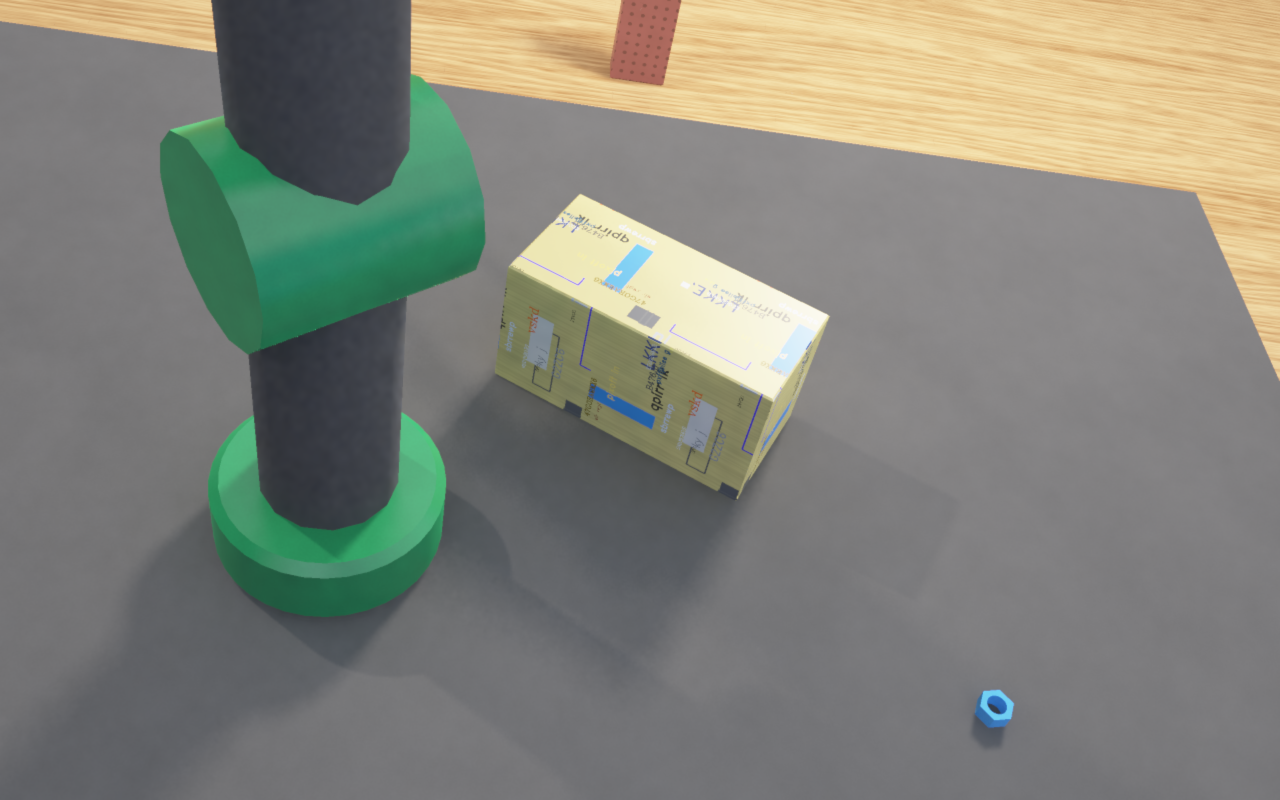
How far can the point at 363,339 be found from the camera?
41.3 cm

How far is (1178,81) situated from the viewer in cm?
246.6

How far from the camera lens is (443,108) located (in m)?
0.39

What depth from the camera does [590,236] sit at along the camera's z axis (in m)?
0.57

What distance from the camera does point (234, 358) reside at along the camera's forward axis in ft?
1.89

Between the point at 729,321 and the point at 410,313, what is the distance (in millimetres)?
163

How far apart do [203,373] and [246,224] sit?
0.23 m

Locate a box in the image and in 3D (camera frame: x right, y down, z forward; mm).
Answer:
(655, 343), at (6, -23, 532)

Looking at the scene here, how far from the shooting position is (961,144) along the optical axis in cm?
220.1

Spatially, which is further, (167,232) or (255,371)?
(167,232)

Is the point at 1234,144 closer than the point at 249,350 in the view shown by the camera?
No

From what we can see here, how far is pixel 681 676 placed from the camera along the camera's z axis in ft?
1.67

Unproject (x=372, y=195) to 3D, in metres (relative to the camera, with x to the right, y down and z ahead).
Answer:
(-0.078, -0.060, 0.373)

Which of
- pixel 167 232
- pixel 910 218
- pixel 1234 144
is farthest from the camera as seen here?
pixel 1234 144

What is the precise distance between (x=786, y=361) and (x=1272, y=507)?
0.893 feet

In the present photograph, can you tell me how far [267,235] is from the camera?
0.36 meters

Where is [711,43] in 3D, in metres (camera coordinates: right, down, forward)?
(0.127, -0.635, 2.277)

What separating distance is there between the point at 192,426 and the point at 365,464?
0.415 feet
